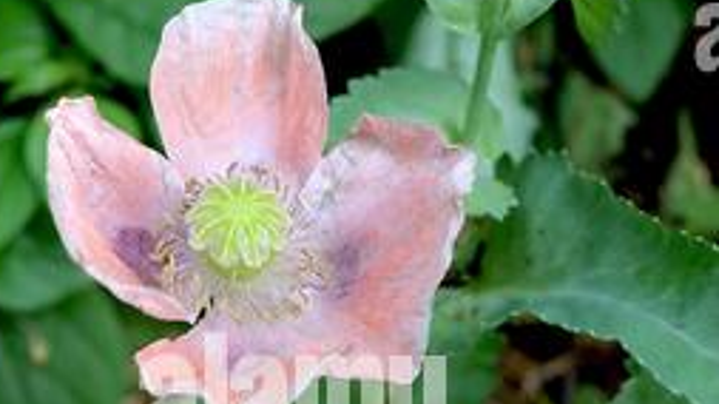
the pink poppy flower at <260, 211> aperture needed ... 84 millimetres.
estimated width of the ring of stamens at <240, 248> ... 33 millimetres.
